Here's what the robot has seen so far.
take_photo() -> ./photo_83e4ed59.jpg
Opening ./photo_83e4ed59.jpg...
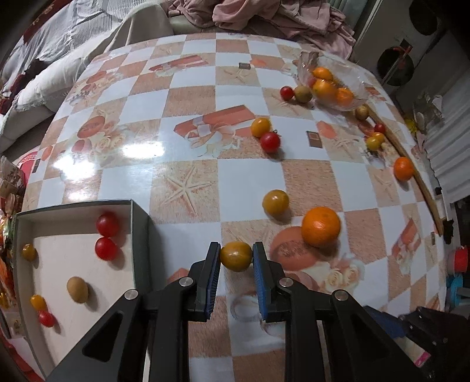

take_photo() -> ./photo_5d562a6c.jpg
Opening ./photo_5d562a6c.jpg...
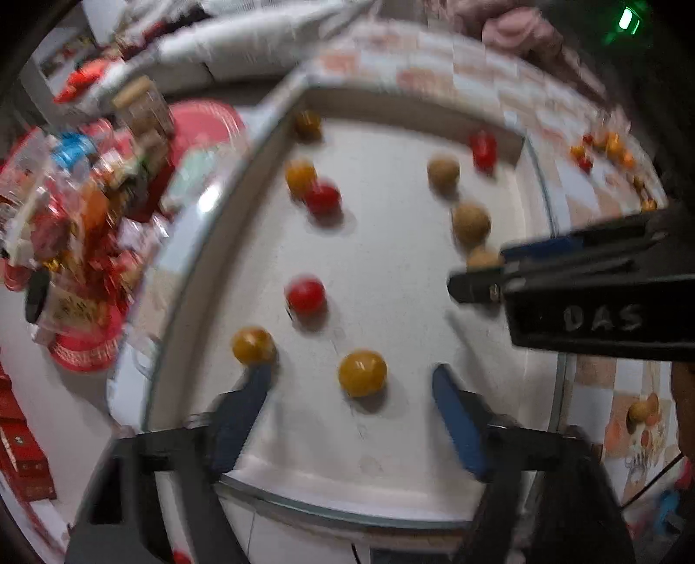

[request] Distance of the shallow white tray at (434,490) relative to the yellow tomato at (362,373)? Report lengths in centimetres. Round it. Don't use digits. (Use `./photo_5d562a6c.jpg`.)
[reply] eight centimetres
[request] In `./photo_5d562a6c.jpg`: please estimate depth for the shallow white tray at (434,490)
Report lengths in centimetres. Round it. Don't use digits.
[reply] twelve centimetres
